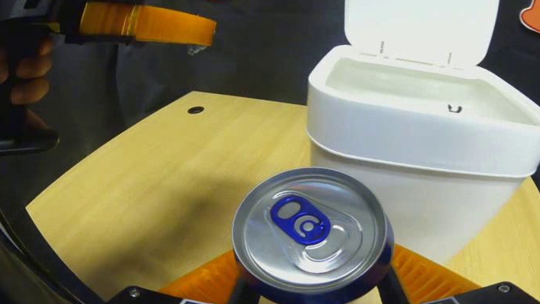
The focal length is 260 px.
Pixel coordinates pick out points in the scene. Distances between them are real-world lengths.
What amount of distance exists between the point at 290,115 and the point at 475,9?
0.558m

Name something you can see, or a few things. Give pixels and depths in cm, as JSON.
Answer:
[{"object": "pop can", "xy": [313, 238], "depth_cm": 9.7}, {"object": "bin", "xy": [431, 137], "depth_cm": 13.0}, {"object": "worktop", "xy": [155, 177], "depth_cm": 51.1}]

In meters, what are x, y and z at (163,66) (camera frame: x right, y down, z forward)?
(-0.415, -0.347, 0.840)

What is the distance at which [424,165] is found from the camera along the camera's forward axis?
5.65 inches

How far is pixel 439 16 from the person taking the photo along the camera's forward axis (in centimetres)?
20.4

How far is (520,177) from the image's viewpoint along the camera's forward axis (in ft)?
0.367

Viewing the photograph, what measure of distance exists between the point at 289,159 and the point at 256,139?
0.387 ft

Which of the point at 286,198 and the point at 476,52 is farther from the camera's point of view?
the point at 476,52

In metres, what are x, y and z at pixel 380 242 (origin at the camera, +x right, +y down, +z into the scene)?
(0.043, 0.043, 0.090)

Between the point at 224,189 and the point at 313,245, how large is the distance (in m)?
0.391

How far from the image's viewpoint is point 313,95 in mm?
168

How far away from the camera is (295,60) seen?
632 mm

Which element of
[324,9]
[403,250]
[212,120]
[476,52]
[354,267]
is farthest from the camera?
[212,120]

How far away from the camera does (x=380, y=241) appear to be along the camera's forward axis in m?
0.090

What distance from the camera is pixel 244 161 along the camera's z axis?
21.30 inches

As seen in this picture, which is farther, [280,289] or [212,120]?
[212,120]

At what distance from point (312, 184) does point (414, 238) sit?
0.166 metres

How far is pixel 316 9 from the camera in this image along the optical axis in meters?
0.496
